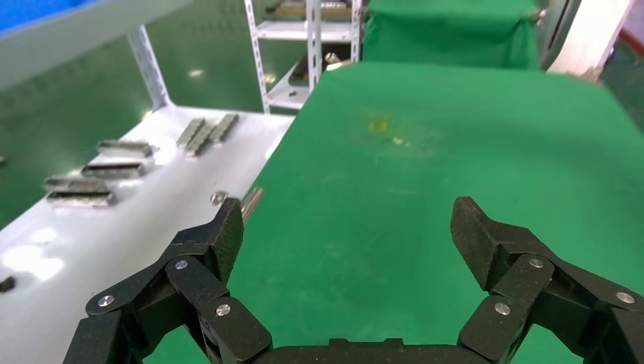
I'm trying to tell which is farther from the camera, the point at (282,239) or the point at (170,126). The point at (170,126), it's more distant.
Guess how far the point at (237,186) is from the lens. 602 mm.
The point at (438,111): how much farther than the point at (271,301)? It's 270 mm deeper.
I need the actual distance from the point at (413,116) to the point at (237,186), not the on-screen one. I'd say 343 mm.
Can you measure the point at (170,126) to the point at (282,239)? Best guess: 525 mm.
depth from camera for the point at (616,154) 491 mm.
